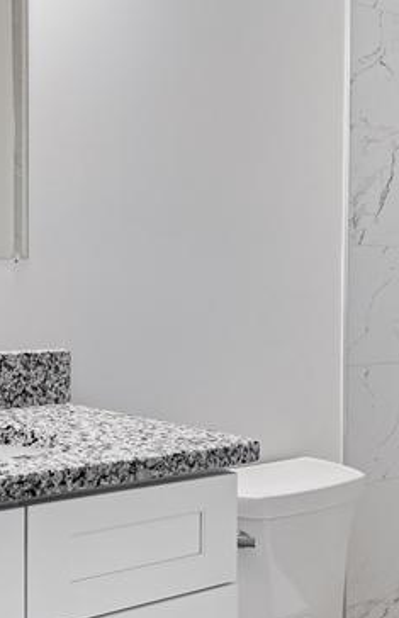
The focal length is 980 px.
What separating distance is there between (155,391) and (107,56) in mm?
681

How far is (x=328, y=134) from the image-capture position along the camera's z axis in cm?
236

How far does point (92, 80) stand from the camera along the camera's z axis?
1900 millimetres

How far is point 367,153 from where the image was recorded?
247 cm

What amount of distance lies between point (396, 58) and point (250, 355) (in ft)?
3.01

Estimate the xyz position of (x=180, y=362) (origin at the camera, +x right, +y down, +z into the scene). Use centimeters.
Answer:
(-4, 11, 207)

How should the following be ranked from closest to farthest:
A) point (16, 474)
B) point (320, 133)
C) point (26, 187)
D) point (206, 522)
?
point (16, 474) < point (206, 522) < point (26, 187) < point (320, 133)

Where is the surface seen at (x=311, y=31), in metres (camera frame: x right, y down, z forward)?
(0.26, -0.66, 2.31)

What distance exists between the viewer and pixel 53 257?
73.1 inches

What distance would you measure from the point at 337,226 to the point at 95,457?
4.09 ft

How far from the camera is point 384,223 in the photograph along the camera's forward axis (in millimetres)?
2517

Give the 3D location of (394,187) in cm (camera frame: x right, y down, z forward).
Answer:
(50, -31, 255)

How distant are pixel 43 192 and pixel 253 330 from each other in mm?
617

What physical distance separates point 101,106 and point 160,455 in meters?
0.85

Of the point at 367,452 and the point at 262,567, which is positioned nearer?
the point at 262,567

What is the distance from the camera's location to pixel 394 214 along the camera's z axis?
255 cm

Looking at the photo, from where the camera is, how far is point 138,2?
1.97m

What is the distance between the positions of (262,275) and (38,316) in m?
0.59

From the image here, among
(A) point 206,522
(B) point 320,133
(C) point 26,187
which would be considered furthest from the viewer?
(B) point 320,133

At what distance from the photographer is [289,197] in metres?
2.27

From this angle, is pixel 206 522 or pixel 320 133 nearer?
pixel 206 522

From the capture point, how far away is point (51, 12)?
6.02 feet

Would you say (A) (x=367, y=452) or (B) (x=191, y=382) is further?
(A) (x=367, y=452)
